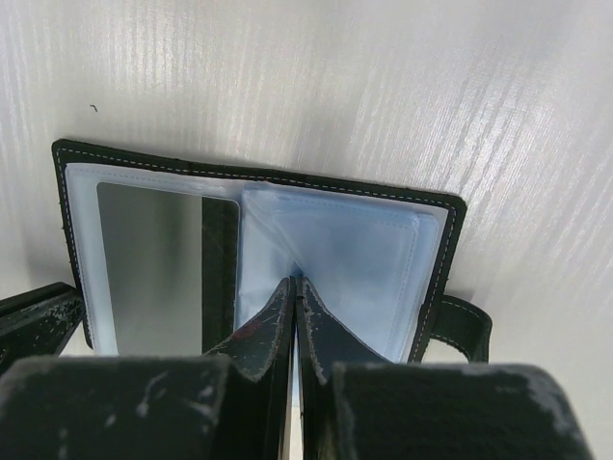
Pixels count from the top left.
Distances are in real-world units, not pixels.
The distance from the spot at pixel 527,134 to the spot at pixel 67,51 is 0.159 meters.
The distance from the camera to the spot at pixel 527,134 is 0.122 meters.
Seen from the camera, the spot at pixel 52,65 lies at a depth of 0.134 meters.
